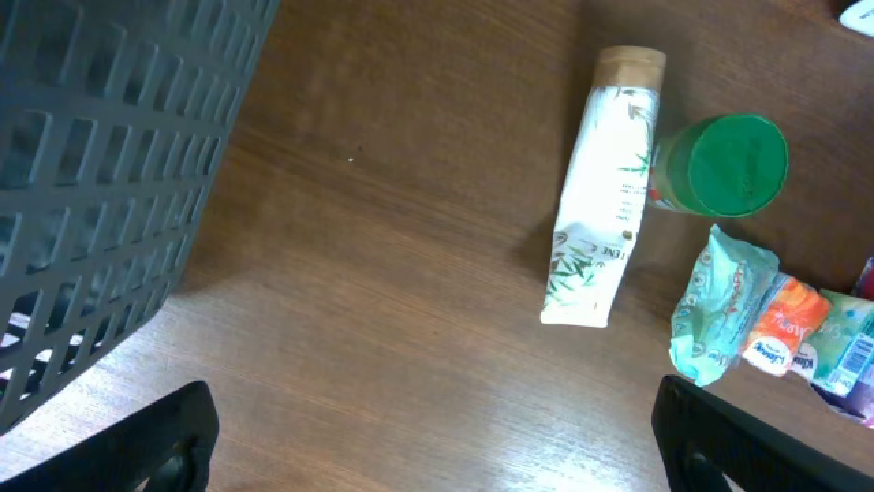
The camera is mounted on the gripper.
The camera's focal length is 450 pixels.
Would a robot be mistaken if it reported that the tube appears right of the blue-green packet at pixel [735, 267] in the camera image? yes
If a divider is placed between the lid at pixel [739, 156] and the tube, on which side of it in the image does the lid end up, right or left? right
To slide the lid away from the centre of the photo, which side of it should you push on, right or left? left
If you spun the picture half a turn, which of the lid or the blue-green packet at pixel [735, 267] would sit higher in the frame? the blue-green packet
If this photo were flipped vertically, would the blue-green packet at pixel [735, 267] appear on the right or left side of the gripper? right
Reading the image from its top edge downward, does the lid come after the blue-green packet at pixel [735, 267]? no
